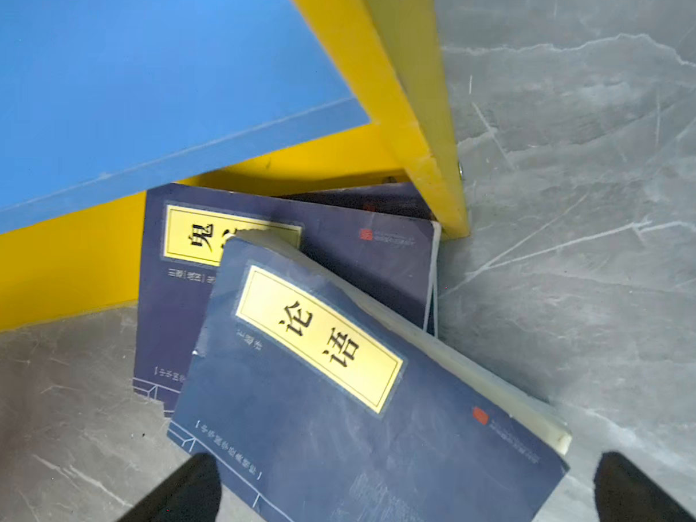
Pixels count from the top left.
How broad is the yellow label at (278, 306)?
~3.0 centimeters
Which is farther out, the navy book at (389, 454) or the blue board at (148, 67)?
the navy book
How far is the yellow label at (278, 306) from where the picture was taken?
~20.4 centimeters
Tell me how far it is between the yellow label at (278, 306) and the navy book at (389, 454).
~9.0 centimeters
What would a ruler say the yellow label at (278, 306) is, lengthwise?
~9.2 centimeters
